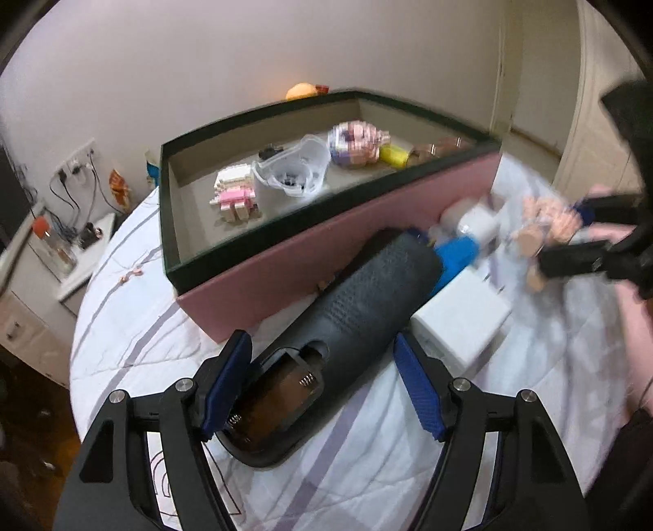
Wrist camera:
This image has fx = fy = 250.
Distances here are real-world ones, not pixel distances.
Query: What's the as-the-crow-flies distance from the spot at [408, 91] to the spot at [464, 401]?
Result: Approximately 1839 mm
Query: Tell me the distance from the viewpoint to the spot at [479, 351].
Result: Approximately 95 mm
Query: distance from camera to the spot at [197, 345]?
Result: Approximately 127 mm
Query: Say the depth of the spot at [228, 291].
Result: Approximately 110 mm
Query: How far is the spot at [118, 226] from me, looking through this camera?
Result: Approximately 779 mm
